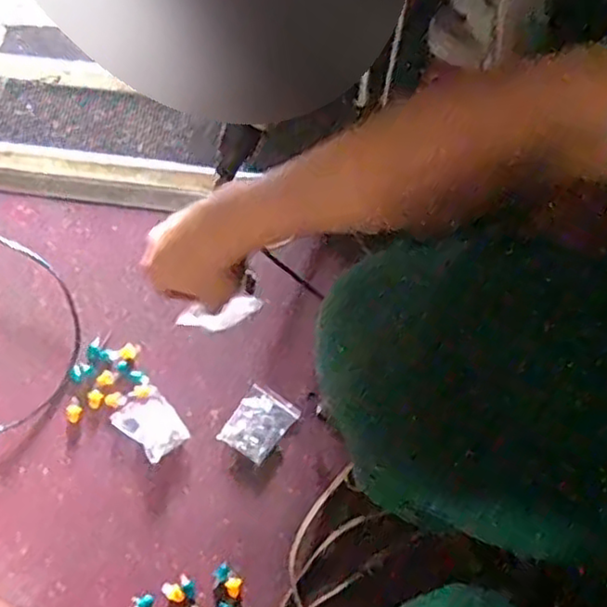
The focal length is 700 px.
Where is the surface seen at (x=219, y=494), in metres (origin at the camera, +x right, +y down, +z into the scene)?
(-0.088, 0.200, 0.725)

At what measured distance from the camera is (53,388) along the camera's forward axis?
0.766 meters

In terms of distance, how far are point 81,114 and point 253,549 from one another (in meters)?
0.803

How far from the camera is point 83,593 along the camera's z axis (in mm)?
703

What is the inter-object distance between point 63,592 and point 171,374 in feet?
0.811

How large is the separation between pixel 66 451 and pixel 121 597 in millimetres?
164

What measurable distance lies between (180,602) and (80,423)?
0.218 meters

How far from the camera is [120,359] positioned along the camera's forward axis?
2.509ft

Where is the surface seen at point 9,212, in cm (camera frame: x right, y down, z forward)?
(-36.2, -11.2, 84.9)

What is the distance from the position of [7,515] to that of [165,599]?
19.2 centimetres

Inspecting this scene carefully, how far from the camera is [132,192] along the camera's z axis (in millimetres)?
843

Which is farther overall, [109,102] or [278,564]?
[109,102]

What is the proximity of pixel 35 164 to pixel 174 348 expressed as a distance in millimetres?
313

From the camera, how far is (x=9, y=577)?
2.319 ft

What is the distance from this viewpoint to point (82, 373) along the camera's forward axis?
0.766 metres

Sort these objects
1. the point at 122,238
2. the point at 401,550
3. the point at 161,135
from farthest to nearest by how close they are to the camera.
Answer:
the point at 161,135 → the point at 122,238 → the point at 401,550

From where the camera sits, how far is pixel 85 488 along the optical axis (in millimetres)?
740

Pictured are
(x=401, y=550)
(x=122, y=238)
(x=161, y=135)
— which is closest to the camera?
(x=401, y=550)

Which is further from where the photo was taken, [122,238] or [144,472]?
[122,238]

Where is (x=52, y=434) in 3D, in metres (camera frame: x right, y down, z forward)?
(-0.276, 0.145, 0.756)

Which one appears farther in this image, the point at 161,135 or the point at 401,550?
the point at 161,135

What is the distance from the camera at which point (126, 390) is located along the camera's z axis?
758 mm

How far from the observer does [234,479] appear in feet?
2.387
